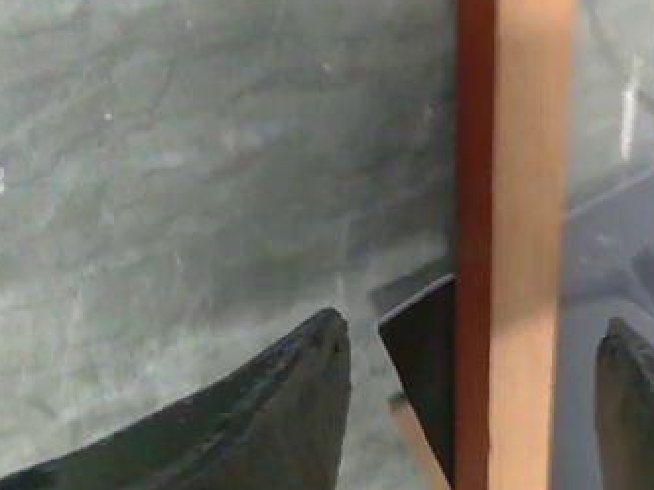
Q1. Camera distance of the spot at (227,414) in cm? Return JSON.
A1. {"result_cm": 10}

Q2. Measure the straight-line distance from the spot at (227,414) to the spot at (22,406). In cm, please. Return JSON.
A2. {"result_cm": 8}

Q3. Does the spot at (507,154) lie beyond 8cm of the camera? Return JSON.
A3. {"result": true}

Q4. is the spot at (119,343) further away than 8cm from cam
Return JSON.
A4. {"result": true}

